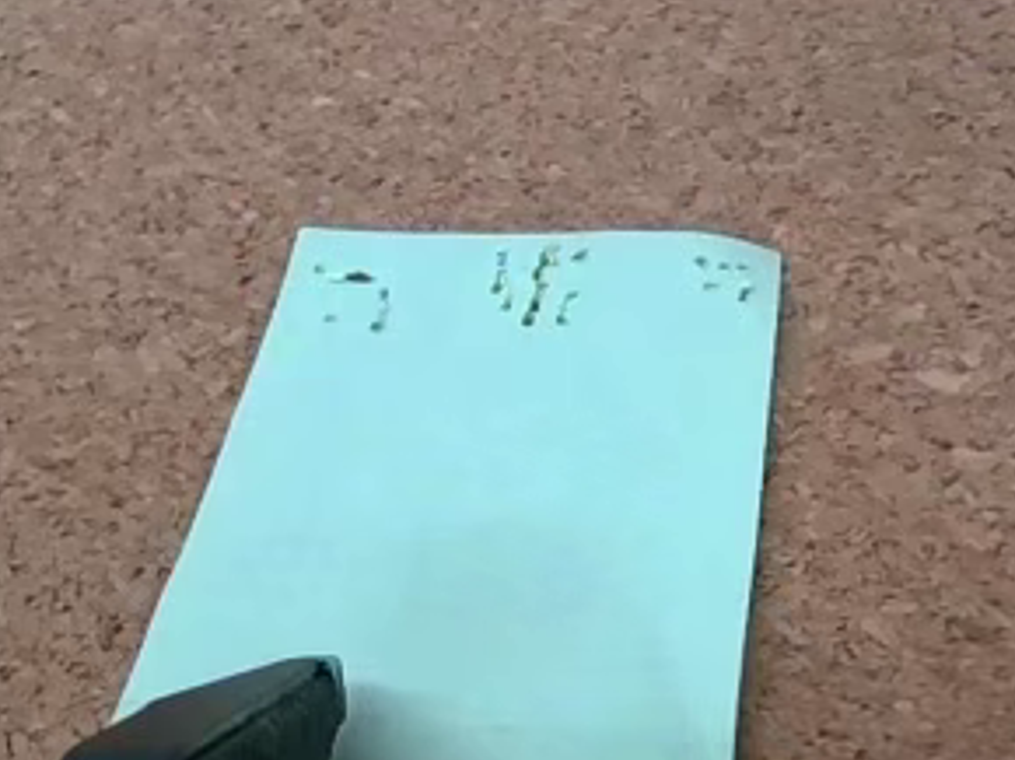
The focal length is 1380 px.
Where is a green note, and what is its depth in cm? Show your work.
Location: (491, 604)
Endpoints: (175, 568), (746, 621)
Size in pixels = sqrt((746 - 175)**2 + (621 - 568)**2) = 573 px
True size ~ 4.9 cm
Depth = focal length * true size / size in pixels = 1380 * 4.9 / 573 = 11.8 cm
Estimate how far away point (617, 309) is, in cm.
13.1
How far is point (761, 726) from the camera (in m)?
0.11
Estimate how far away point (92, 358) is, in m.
0.13
